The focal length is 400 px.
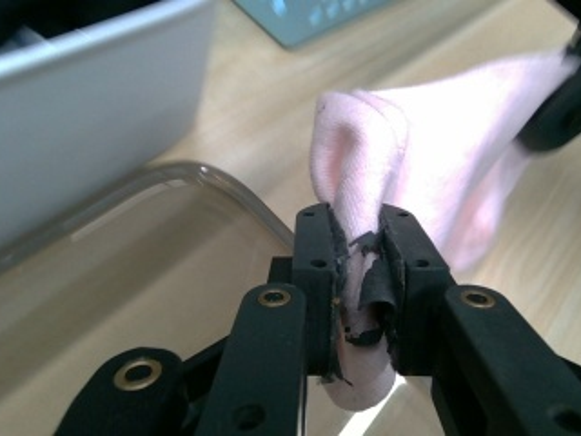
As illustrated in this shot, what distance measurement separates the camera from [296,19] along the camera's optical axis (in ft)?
0.68

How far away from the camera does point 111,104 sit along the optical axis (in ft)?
0.40

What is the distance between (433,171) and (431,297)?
2.28 inches

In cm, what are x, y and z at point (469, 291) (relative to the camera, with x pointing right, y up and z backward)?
(3.3, -1.3, -6.9)

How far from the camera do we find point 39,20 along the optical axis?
4.49 inches

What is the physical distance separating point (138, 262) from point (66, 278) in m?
0.02

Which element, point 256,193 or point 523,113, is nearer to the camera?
point 523,113

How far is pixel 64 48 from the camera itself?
0.09 m

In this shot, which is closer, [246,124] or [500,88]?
[500,88]

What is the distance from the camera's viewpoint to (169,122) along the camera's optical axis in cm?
15.9

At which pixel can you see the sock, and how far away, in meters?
(405, 173), 0.118 meters

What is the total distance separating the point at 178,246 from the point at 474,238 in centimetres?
13.3

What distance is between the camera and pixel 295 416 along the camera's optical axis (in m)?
0.05

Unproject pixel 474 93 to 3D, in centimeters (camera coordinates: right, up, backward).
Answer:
(6.4, 4.3, -13.2)

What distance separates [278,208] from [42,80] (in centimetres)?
10.2

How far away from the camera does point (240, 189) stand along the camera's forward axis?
17.8cm

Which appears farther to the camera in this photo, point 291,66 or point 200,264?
point 291,66

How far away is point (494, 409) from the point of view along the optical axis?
0.05 metres
